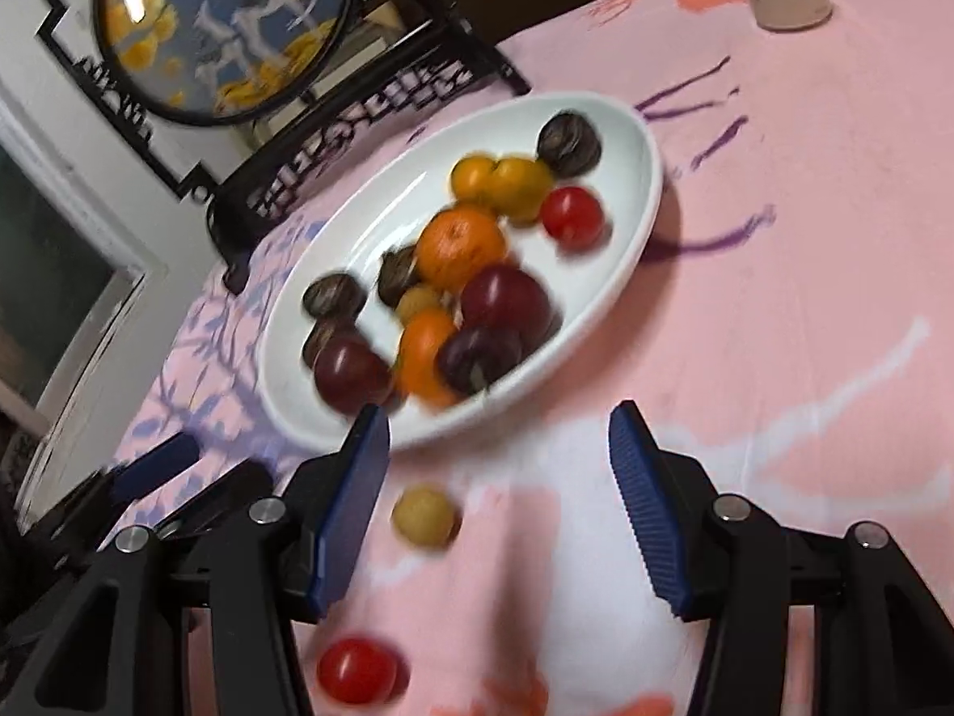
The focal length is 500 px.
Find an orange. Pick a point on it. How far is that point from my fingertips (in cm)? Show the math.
Where the fingertips would meet: at (507, 424), depth ≈ 12.9 cm
Orange: at (462, 239), depth ≈ 23.5 cm
Ahead = object depth - fingertip depth = 23.5 - 12.9 = 10.6 cm
Right of the fingertips ≈ -2.1 cm
Down from the fingertips ≈ -5.9 cm
Total distance = √(ahead² + right² + down²) = √(10.6² + (-2.1)² + (-5.9)²) = 12.3 cm
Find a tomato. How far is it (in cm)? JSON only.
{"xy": [358, 670], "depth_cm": 12.9}
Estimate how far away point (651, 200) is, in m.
0.191
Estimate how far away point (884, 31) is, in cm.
22.2
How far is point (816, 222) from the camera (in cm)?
17.6
